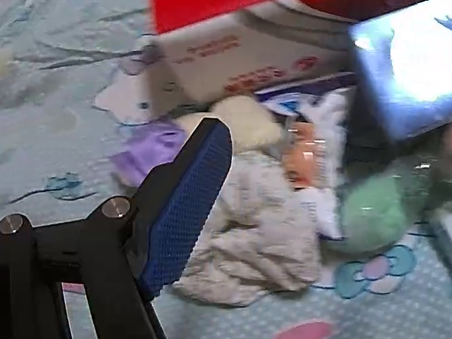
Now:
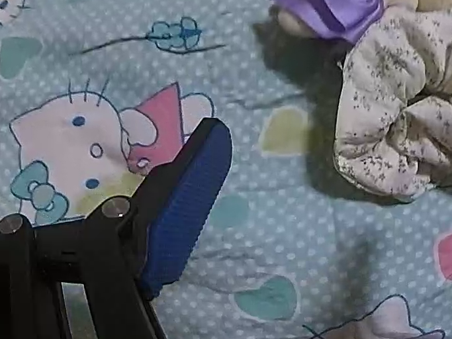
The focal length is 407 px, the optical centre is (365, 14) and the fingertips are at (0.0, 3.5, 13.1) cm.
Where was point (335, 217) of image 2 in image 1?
[188, 317]
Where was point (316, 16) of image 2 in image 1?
[137, 174]
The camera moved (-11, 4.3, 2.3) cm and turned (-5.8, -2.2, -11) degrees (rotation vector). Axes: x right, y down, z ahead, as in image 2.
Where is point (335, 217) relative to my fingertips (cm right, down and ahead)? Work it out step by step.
Same point in image 1: (188, 317)
Lens distortion: too large to triangulate
Depth ≈ 16.7 cm
Right of the camera ≈ -1.4 cm
Down from the camera ≈ 9.2 cm
Offset = (right, down, depth) - fingertips = (-1.4, 9.2, 16.7) - (0.0, 3.5, 13.1) = (-1.4, 5.7, 3.6) cm
Would closing now pinch that exact spot? no
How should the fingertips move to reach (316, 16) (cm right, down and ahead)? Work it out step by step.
Same point in image 1: (137, 174)
Lens distortion: too large to triangulate
Depth ≈ 17.7 cm
Right of the camera = (x - centre x) · depth / focal length = (316 - 365) · 17.7 / 407 = -2.1 cm
Down from the camera = (y - centre y) · depth / focal length = (16 - 14) · 17.7 / 407 = 0.1 cm
Offset = (right, down, depth) - fingertips = (-2.1, 0.1, 17.7) - (0.0, 3.5, 13.1) = (-2.1, -3.4, 4.6) cm
Would closing now pinch that exact spot? no
